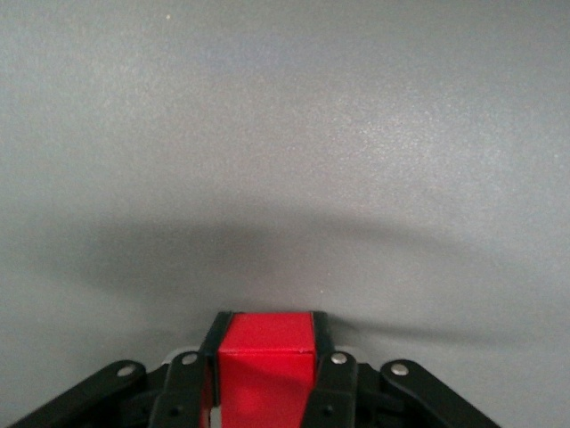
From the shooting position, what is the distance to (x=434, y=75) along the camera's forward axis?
0.148 m

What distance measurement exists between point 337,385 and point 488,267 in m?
0.093

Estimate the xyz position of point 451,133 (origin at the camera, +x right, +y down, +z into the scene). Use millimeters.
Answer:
(71, -36, 149)

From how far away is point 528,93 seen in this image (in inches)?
5.75

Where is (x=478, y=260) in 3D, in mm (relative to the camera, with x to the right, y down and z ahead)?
(84, 20, 151)

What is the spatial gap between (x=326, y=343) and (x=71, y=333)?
12.4 cm

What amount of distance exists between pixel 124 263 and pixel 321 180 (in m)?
0.100

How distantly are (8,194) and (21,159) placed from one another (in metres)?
0.018

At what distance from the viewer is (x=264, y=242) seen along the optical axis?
6.16 inches

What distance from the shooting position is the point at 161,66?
0.509 ft

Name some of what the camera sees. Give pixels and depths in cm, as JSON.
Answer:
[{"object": "red cube", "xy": [265, 370], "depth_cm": 12.0}]

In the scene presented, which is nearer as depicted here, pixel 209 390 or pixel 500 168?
pixel 209 390

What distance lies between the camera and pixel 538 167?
0.484 ft

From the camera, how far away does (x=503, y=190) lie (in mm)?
149

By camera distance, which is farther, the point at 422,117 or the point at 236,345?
the point at 422,117

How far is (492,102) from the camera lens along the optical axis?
147 millimetres

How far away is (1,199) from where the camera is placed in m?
0.163
